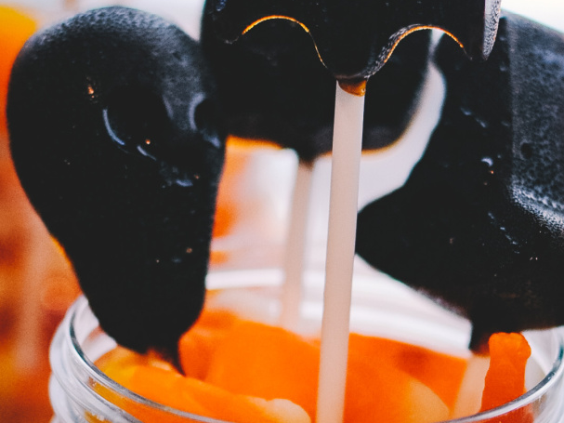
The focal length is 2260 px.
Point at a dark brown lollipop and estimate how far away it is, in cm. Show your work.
Pixel: (121, 165)
Endpoints: (91, 14), (172, 360)
Span in pixels = sqrt((172 - 91)**2 + (360 - 14)**2) = 355 px
Actual span ~ 4.7 cm
Depth = focal length * actual span / span in pixels = 2260 * 4.7 / 355 = 29.9 cm
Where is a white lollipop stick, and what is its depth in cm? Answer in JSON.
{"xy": [339, 257], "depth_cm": 30.5}
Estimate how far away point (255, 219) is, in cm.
41.2
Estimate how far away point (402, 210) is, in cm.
31.8
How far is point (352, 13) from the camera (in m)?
0.28
